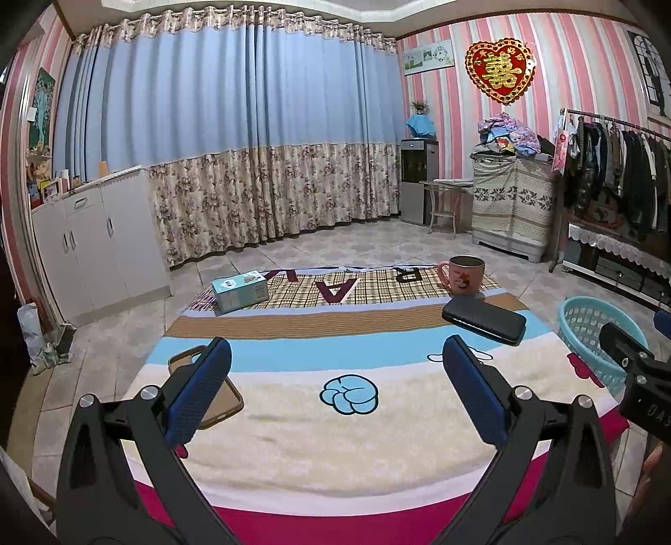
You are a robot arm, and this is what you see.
Which is the closer of the two, the surface at x=412, y=426 or the surface at x=141, y=310?
A) the surface at x=412, y=426
B) the surface at x=141, y=310
A) the surface at x=412, y=426
How far is the surface at x=355, y=59 from me, looking through this camera?
A) 1.2 m
B) 2.3 m
C) 0.6 m
B) 2.3 m
The surface at x=353, y=192 — depth?
A) 5.8 m
B) 2.9 m
B) 2.9 m
Which would the camera see as farther away: the surface at x=274, y=202 or the surface at x=456, y=345?
A) the surface at x=456, y=345
B) the surface at x=274, y=202
B) the surface at x=274, y=202
Between the surface at x=412, y=426 and the surface at x=353, y=192, how far is it?
A) 2.9 m
B) 2.1 m
C) 4.1 m
D) 5.8 m
A) 2.9 m
